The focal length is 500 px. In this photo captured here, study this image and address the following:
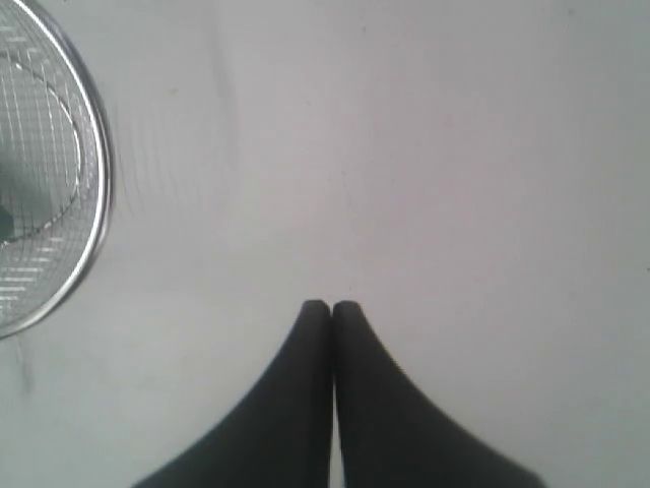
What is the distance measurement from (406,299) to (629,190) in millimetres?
130

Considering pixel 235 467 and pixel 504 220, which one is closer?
pixel 235 467

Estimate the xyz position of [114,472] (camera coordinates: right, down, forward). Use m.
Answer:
(-0.137, 0.163, 0.331)

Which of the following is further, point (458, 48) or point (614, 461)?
point (614, 461)

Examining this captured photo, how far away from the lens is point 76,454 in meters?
0.329

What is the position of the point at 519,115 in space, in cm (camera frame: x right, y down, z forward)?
(10.1, -5.5, 26.0)

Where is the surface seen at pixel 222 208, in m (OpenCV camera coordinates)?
(-0.058, -0.008, 0.286)

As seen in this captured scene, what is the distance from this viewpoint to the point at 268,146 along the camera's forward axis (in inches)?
10.86

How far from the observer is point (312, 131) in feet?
0.892

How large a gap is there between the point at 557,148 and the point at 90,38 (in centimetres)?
25.2

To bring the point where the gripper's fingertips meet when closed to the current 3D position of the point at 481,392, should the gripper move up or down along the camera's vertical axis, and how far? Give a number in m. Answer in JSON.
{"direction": "down", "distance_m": 0.067}

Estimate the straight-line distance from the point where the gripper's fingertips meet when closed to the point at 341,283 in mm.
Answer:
170

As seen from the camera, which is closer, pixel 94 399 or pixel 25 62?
pixel 25 62

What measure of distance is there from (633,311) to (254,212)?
21.7 centimetres

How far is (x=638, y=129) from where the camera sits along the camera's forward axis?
0.257 meters

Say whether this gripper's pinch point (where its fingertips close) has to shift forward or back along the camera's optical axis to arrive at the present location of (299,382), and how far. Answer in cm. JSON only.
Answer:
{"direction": "back", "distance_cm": 3.8}

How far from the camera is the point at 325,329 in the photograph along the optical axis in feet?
0.329

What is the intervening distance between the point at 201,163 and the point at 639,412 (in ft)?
0.946

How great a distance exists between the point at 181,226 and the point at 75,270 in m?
0.067

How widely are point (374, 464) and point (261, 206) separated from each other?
0.230 meters

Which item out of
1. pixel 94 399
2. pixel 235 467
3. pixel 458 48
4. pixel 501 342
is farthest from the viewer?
pixel 94 399

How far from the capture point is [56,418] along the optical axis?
325 mm

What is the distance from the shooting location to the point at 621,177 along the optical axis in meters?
0.263

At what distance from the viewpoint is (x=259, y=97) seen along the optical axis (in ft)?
0.885

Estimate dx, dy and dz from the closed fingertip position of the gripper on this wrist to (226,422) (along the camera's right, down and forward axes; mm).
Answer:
(-15, -5, -49)

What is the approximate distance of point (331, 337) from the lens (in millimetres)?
98

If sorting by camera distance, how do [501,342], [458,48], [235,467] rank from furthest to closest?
[501,342]
[458,48]
[235,467]
